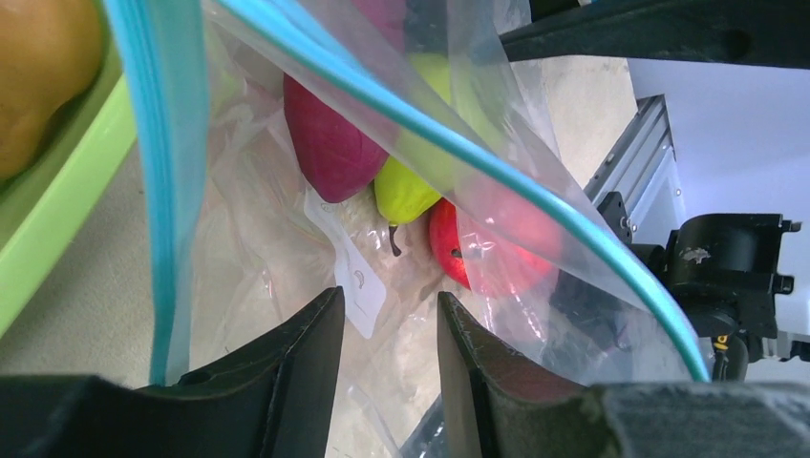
Which way do we move the bag at x=285, y=243 to line it up with the gripper, right or left in the photo?
Answer:
Right
Okay, so there's the bag at x=285, y=243. Is the green tray at x=49, y=197 closer to the camera than that, or farther?
Answer:
Closer
Which horizontal direction in the frame leads the bag at x=285, y=243 to the green tray at x=49, y=197?
Answer:
Left
